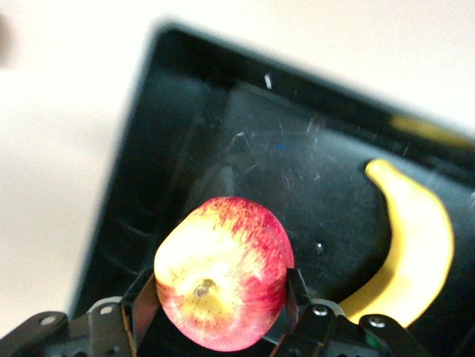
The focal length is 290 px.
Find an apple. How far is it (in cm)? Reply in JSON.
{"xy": [221, 264], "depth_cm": 12.9}
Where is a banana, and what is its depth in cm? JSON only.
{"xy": [411, 277], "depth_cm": 21.7}
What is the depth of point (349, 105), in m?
0.185
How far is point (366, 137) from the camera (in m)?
0.241
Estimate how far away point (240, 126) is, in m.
0.259
